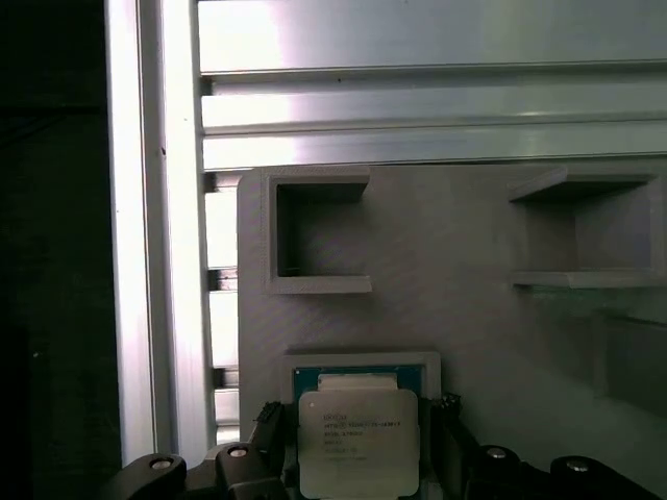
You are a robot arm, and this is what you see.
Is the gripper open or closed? Open, around the processor chip
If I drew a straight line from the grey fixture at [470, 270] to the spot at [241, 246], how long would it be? 0.092 m.
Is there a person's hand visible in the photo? No, there is no person's hand visible in the photo.
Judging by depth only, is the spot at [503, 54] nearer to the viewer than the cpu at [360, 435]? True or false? False.
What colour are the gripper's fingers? The gripper's fingers are black.
